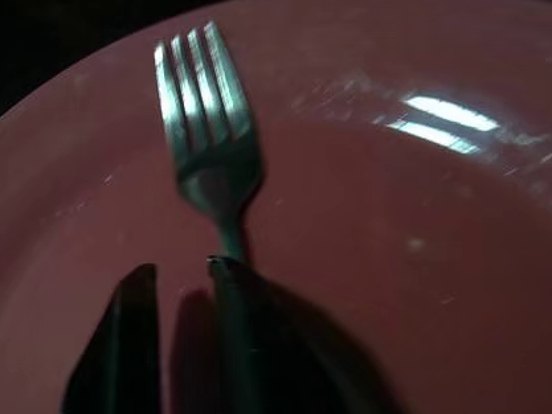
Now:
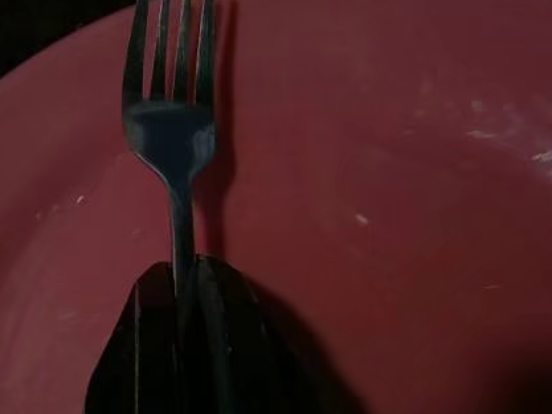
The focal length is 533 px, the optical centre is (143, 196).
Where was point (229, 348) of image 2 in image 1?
on the gripper
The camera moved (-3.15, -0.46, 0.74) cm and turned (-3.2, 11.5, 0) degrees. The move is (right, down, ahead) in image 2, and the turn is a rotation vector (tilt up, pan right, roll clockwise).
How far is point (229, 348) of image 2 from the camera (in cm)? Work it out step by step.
Same point in image 1: it moves with the camera, so can't triangulate
Depth ≈ 7.6 cm
